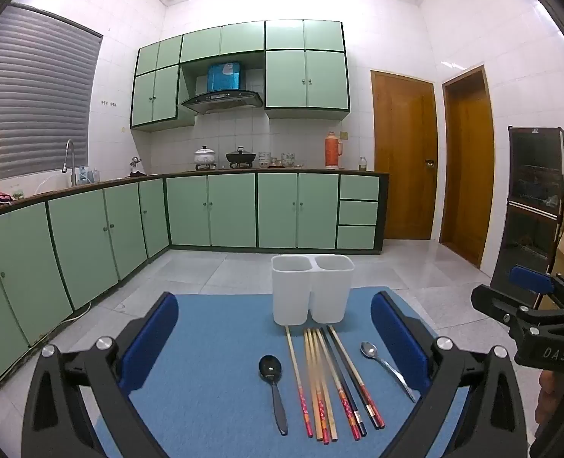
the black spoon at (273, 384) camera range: 1 foot.
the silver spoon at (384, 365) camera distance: 1 foot.
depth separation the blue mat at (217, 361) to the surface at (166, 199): 6 feet.
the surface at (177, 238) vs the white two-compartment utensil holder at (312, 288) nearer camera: The white two-compartment utensil holder at (312, 288).
